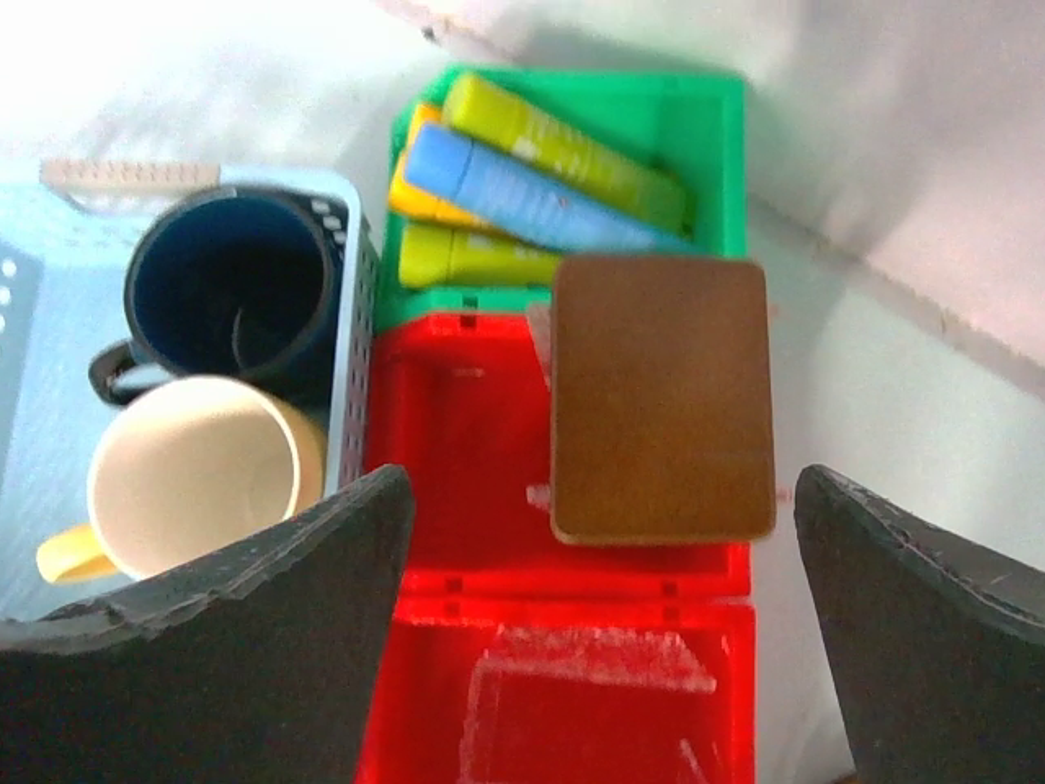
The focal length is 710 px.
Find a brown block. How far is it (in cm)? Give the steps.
Location: (662, 469)
Edges: (663, 257), (663, 543)
Apparent size = 543 - 257 = 286 px
Actual size ≈ 7.6 cm
Distance from the camera = focal length * actual size / apparent size = 710 * 7.6 / 286 = 18.9 cm
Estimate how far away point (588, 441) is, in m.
0.184
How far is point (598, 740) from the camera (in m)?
0.345
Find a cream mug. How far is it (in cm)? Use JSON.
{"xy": [206, 469], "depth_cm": 29.5}
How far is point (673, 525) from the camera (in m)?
0.181
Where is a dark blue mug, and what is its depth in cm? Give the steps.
Location: (234, 273)
Edges: (124, 295), (338, 295)
Apparent size = 338 - 124 = 214 px
Actual size ≈ 9.2 cm
Distance from the camera = focal length * actual size / apparent size = 710 * 9.2 / 214 = 30.5 cm
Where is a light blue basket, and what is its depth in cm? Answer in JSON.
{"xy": [23, 232], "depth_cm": 35.3}
